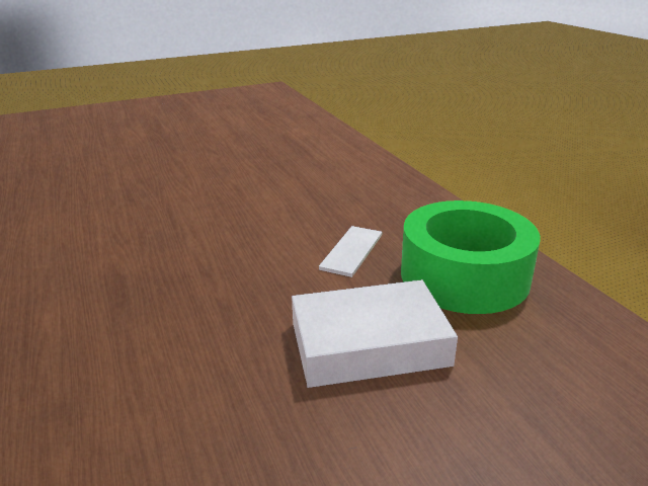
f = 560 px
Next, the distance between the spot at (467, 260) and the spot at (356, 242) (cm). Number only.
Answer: 14
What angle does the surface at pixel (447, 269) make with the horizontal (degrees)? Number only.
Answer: 90
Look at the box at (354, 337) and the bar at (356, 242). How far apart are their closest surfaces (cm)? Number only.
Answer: 6
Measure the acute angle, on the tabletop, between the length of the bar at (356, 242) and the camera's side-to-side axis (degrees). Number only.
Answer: 66
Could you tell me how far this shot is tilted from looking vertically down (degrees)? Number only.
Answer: 60
